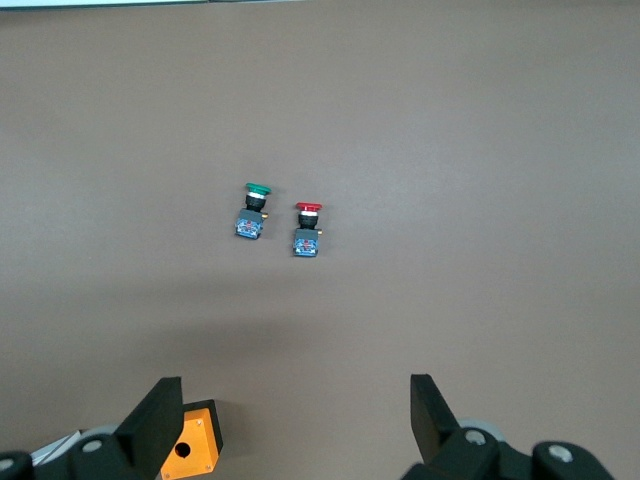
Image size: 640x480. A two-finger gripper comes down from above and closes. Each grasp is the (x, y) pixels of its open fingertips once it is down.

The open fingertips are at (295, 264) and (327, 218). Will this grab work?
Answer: Yes

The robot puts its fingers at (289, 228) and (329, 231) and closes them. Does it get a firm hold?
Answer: Yes

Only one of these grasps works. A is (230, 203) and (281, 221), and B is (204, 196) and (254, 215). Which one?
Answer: A

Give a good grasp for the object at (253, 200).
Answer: [[236, 206], [275, 217]]

